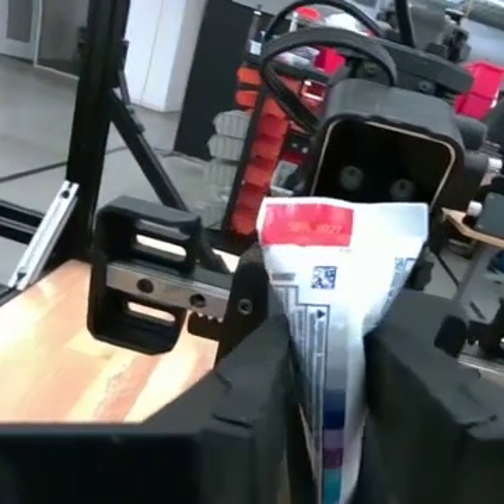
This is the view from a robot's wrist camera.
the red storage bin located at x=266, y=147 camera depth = 250.8 centimeters
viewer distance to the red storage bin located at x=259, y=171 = 256.4 centimeters
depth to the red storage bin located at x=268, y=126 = 246.0 centimeters
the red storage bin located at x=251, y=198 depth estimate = 262.1 centimeters
